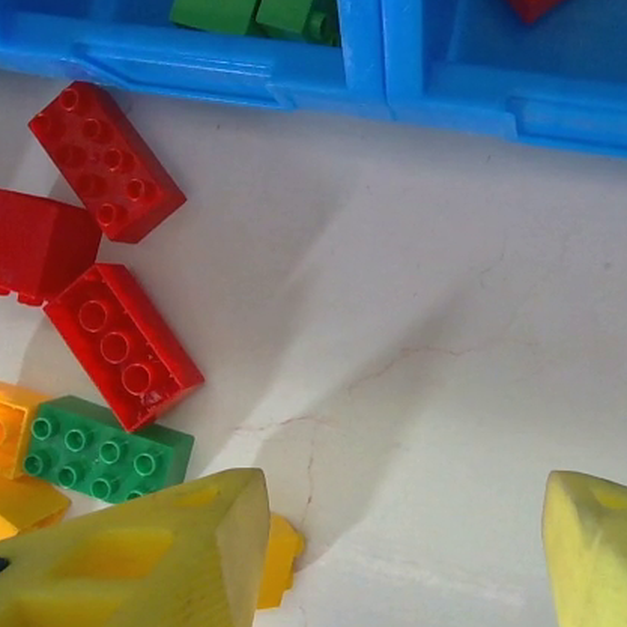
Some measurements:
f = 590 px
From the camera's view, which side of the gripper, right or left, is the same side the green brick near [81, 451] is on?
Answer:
left
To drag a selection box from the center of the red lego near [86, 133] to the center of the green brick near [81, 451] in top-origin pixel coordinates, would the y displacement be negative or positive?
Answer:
positive
